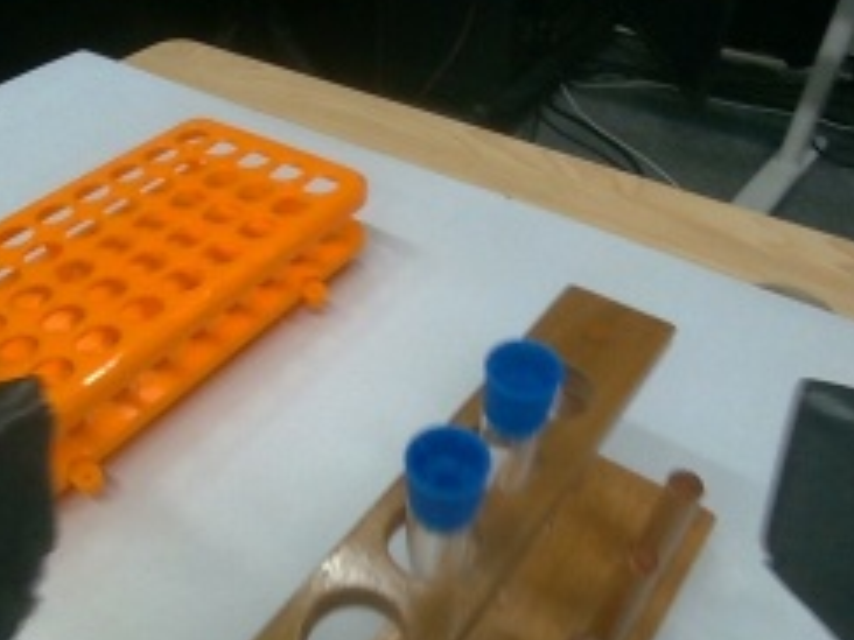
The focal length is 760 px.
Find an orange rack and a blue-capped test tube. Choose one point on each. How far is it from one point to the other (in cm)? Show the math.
Orange rack: at (124, 285), depth ≈ 31.9 cm
Blue-capped test tube: at (449, 459), depth ≈ 14.7 cm
Gap in the image plane ≈ 12.1 cm
Depth gap = 31.9 - 14.7 = 17.2 cm
Distance = √(gap in the image plane² + depth gap²) = √(12.1² + 17.2²) = 21.0 cm
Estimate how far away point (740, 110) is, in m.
1.805
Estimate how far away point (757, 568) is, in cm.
25.9
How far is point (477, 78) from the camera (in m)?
1.628
